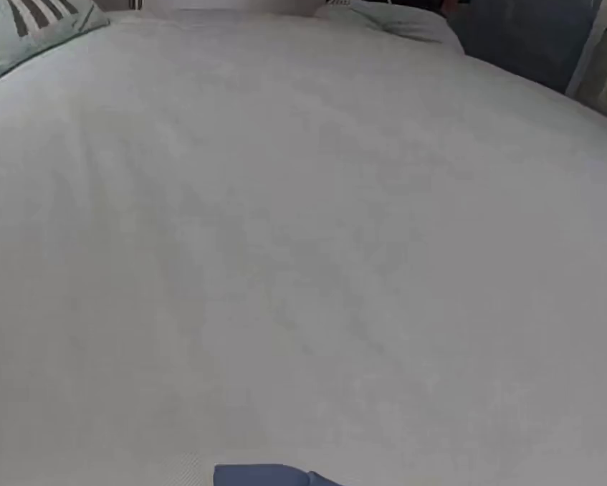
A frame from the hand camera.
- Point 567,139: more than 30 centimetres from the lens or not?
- Yes
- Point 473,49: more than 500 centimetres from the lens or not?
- No
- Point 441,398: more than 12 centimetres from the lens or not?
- Yes
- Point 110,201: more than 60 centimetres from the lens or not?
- No
